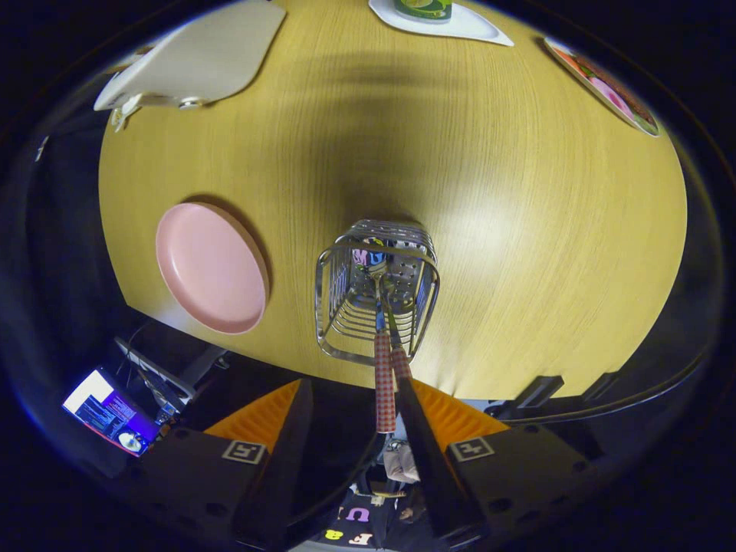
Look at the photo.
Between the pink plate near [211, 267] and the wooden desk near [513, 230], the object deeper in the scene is the pink plate.
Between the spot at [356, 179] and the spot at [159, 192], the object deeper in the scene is the spot at [159, 192].
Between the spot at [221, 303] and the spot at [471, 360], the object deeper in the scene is the spot at [221, 303].
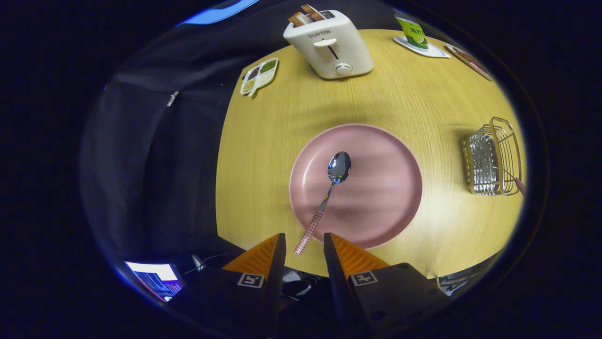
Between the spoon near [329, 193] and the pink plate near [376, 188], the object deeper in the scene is the spoon.
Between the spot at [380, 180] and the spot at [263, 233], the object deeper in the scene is the spot at [263, 233].
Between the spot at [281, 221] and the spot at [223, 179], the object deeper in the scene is the spot at [223, 179].
